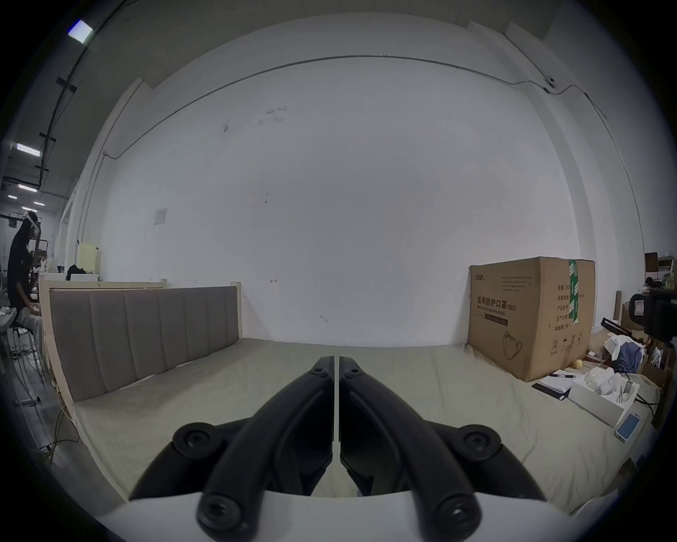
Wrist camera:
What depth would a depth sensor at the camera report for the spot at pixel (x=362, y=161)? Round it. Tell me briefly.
The depth at the spot at pixel (x=362, y=161) is 1.2 m.
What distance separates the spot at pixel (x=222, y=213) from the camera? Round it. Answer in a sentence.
From where the picture was taken, the spot at pixel (x=222, y=213) is about 1.3 m away.
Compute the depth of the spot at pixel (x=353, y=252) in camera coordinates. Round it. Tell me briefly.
The spot at pixel (x=353, y=252) sits 1.2 m from the camera.
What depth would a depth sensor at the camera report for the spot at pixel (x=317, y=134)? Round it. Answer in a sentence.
Relative to the camera, the spot at pixel (x=317, y=134) sits at a depth of 1.3 m.
